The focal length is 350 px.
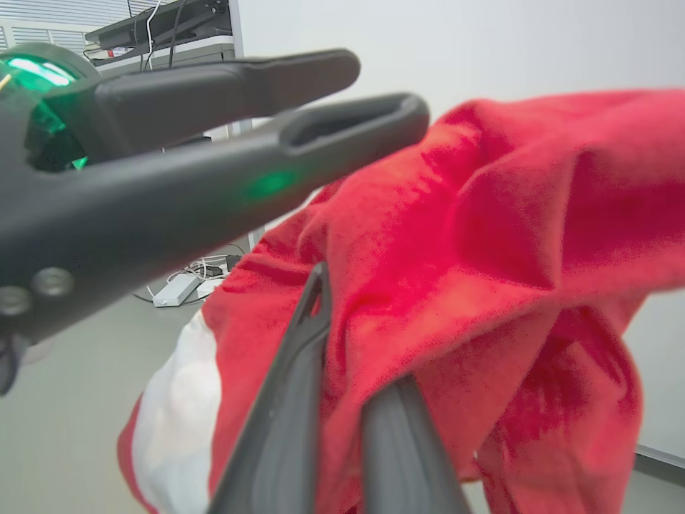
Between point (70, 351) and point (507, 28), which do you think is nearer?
point (507, 28)

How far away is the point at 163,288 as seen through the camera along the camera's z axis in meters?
1.25

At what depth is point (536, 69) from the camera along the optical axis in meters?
0.45

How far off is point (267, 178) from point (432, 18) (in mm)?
565

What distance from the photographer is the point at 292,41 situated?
629 mm

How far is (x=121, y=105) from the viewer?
0.08 metres

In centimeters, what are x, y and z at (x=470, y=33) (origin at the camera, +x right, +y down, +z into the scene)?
(17.9, -31.4, 47.8)

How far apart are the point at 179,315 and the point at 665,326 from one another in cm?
119.4

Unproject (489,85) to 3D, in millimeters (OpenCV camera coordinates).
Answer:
(209, -244, 488)

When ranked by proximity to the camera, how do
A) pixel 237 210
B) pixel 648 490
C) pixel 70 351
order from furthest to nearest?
1. pixel 70 351
2. pixel 648 490
3. pixel 237 210

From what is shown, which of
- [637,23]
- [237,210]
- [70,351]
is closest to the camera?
[237,210]

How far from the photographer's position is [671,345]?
1.570 feet

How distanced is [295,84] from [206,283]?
4.203 ft

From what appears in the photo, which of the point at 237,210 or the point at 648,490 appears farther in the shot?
the point at 648,490

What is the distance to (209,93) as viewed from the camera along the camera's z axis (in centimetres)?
8.4

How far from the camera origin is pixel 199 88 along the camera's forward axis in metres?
0.08

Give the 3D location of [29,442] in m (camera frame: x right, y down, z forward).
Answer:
(-0.665, 0.395, 0.705)

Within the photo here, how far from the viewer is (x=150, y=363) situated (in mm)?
922

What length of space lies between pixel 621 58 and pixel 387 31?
0.32 m

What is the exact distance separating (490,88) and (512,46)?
5.7cm

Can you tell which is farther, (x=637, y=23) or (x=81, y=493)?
(x=81, y=493)

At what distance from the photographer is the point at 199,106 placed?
0.279 ft

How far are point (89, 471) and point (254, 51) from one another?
868 mm
